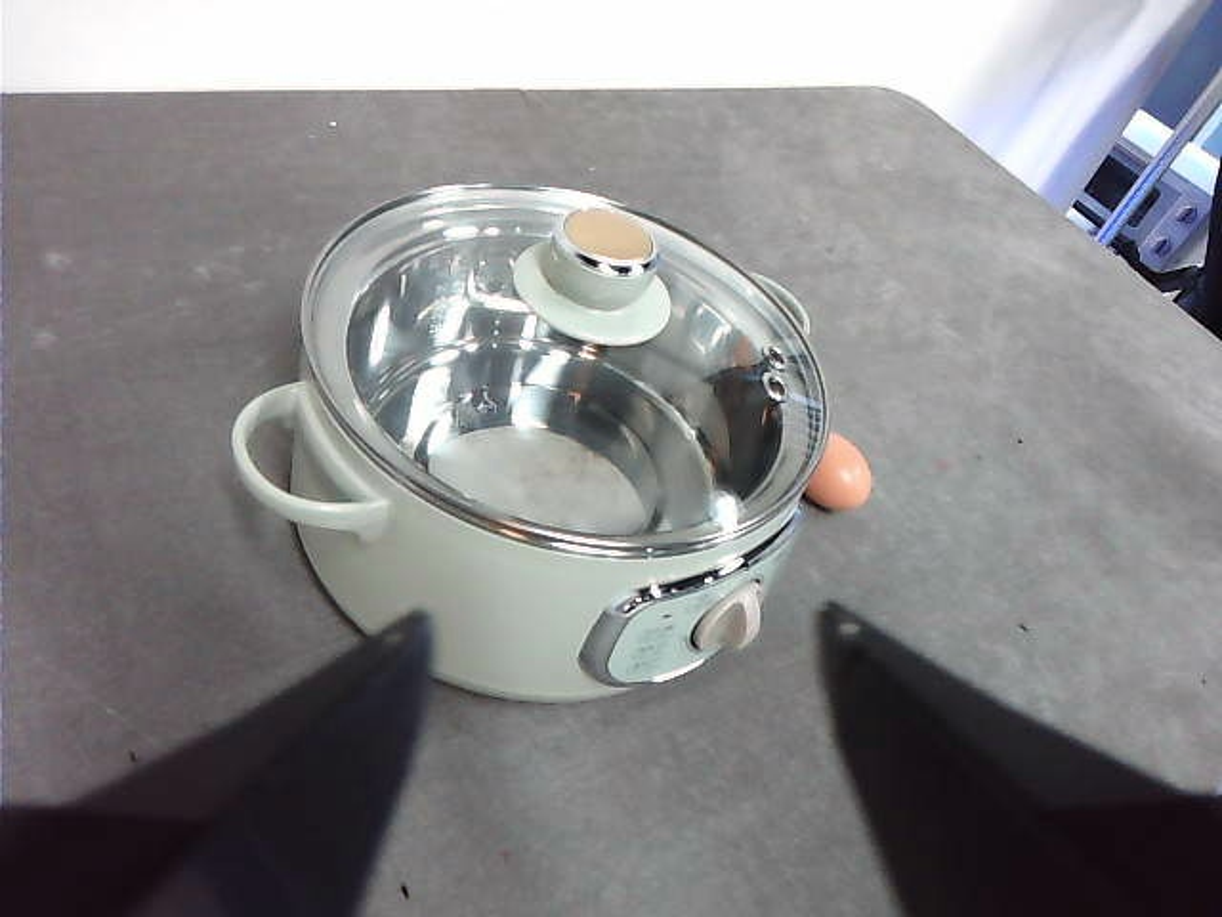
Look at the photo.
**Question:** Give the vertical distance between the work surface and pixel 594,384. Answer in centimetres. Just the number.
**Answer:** 5.9

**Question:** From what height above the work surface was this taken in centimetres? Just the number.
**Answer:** 38.3

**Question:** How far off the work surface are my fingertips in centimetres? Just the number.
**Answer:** 27.1

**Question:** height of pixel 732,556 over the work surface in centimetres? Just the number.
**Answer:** 12.1

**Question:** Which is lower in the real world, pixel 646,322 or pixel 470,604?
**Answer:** pixel 470,604

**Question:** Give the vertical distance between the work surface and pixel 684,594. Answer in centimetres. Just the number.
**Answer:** 11.5

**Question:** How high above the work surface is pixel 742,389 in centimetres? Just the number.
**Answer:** 10.4

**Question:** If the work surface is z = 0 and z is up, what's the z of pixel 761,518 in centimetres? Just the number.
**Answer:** 12.9

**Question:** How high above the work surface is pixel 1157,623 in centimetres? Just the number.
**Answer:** 0.0

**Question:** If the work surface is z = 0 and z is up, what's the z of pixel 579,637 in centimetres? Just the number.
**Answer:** 8.3

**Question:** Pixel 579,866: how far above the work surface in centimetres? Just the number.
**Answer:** 0.0

